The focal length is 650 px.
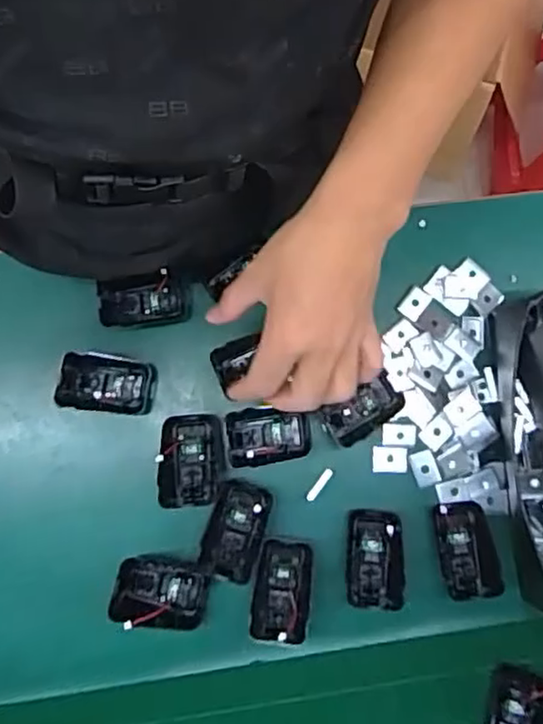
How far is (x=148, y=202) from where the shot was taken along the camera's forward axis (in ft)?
1.285

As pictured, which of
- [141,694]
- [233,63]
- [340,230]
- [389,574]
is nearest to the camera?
[233,63]

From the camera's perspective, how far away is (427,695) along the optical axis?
55.8 cm

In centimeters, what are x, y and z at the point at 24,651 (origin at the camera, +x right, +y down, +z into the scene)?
(-18.1, 20.6, 53.5)

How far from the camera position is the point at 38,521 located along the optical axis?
0.553m

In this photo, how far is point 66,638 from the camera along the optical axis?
535 millimetres

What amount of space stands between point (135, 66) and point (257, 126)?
0.274ft

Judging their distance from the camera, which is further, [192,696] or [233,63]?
[192,696]

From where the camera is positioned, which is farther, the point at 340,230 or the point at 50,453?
the point at 50,453

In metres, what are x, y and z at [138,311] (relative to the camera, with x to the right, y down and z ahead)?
(-0.112, -0.046, 0.554)

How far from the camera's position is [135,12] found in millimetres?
250

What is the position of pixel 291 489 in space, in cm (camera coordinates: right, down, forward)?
(1.7, 9.8, 54.6)

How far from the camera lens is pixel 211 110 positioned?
30.4 cm

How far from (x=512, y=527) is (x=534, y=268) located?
8.57 inches

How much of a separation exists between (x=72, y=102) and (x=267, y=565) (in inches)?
14.94

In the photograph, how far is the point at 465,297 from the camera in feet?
1.831

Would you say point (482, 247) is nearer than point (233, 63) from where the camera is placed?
No

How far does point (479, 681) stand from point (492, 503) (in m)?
0.131

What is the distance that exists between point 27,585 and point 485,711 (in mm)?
363

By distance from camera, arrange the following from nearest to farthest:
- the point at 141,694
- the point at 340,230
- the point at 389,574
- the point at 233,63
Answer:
the point at 233,63
the point at 340,230
the point at 389,574
the point at 141,694

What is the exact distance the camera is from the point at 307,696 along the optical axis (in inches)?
23.00

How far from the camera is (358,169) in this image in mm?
353

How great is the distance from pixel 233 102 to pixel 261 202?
5.05 inches
